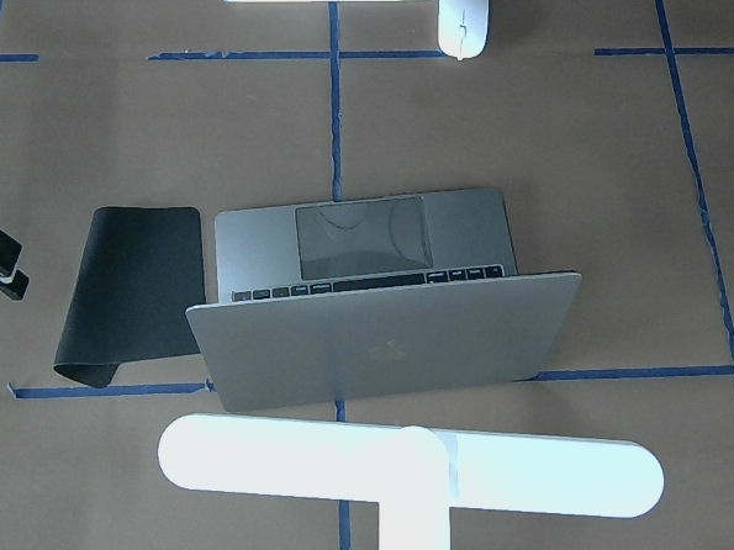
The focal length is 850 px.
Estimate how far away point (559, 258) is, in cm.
90.1
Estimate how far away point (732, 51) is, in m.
1.026
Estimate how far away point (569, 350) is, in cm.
85.6
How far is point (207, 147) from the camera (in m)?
0.940
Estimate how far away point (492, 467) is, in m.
0.465
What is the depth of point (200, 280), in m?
0.874
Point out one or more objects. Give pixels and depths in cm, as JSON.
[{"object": "grey laptop", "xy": [321, 303], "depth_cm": 64.8}, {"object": "white computer mouse", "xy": [464, 6], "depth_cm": 100.7}]
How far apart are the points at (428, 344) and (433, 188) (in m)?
0.254
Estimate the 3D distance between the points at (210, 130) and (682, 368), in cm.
56.8
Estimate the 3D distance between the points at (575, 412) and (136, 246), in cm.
47.7
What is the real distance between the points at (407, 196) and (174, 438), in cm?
50.6
